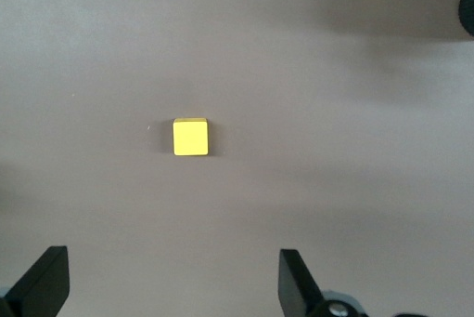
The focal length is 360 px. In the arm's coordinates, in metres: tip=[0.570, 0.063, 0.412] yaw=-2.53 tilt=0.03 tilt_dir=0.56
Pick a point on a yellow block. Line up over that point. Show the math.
Yellow block: at (191, 134)
Going straight down, the gripper lands at: (198, 138)
Gap right in the picture ≈ -0.011 m
Gap up in the picture ≈ 0.007 m
Picture right, in the arm's axes = (cos(yaw), sin(yaw)) = (cos(-2.53), sin(-2.53)) = (-0.819, -0.574)
Picture up, in the arm's axes = (-sin(yaw), cos(yaw)) = (0.574, -0.819)
Move = gap right × picture right + gap up × picture up = -0.011 × (-0.819, -0.574) + 0.007 × (0.574, -0.819) = (0.013, 0.001) m
New position = tip + move = (0.570, 0.063) + (0.013, 0.001) = (0.583, 0.064) m
Length of the move = √(0.013² + 0.001²) = 0.013 m
Lined up to begin with (within 0.02 m)? 0.013 < 0.02, so yes
